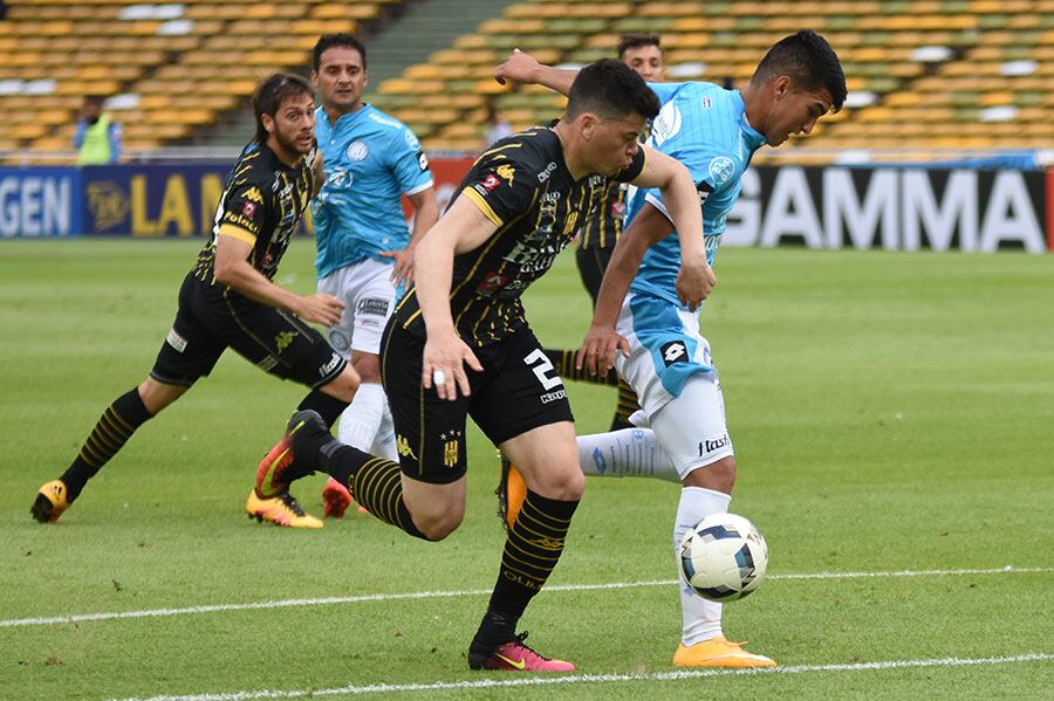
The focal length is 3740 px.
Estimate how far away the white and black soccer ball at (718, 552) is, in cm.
1152.3
